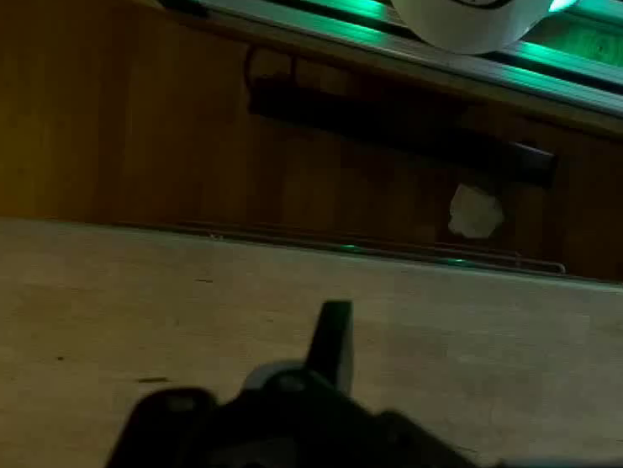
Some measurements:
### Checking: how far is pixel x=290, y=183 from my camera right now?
About 133.4 cm from the camera.

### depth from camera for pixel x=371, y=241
131.4 cm or so.

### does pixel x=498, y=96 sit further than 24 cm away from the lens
yes

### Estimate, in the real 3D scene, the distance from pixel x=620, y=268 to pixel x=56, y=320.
Roughly 117.5 cm.

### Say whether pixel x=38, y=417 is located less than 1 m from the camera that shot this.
yes

